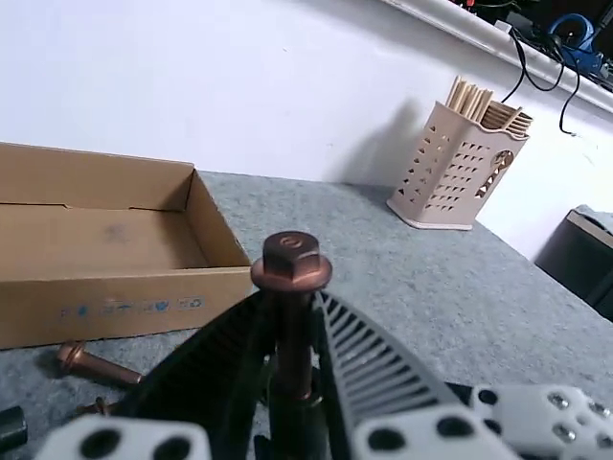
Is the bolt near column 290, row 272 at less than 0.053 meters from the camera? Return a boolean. false
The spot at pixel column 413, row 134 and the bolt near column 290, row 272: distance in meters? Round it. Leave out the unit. 0.59
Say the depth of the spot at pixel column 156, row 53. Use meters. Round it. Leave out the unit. 0.41
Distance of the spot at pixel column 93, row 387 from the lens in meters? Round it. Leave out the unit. 0.24
